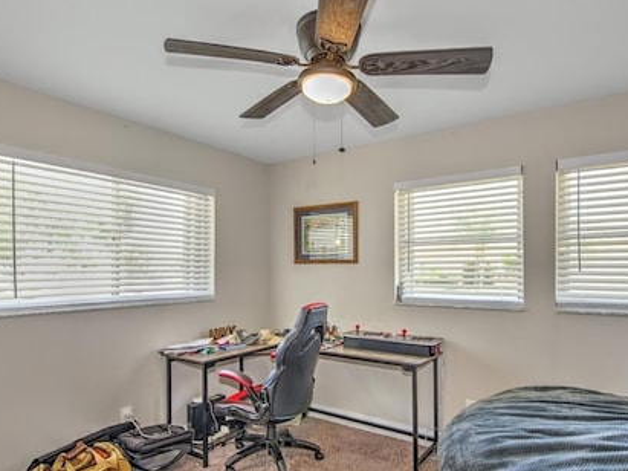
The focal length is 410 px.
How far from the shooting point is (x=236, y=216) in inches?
155

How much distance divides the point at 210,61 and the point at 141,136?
120 centimetres

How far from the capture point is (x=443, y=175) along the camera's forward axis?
10.7ft

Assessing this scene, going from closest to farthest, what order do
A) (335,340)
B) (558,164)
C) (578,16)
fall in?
1. (578,16)
2. (558,164)
3. (335,340)

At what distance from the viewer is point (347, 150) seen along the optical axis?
3.78 meters

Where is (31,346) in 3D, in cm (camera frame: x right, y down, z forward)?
(-169, 67, 244)

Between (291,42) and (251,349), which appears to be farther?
(251,349)

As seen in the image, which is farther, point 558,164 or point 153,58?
point 558,164

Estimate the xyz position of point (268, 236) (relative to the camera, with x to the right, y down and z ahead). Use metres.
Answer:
(-0.48, 0.01, 4.27)

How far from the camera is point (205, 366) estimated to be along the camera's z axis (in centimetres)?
283

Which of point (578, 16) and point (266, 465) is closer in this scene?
point (578, 16)

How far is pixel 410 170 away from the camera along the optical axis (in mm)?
3430

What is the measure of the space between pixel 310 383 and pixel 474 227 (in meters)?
1.70

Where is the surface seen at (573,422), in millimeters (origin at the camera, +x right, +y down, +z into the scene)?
(1382, 998, 2120)

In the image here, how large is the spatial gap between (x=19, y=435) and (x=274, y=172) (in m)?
2.94

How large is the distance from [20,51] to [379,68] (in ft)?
5.96

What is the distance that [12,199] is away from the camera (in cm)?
245

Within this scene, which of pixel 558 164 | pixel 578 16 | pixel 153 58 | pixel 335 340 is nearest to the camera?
pixel 578 16

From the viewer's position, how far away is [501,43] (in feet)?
6.65

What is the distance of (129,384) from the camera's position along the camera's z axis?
115 inches

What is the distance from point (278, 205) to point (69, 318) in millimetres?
2166

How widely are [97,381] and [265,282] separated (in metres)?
1.81

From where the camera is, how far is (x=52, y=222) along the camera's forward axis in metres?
2.62
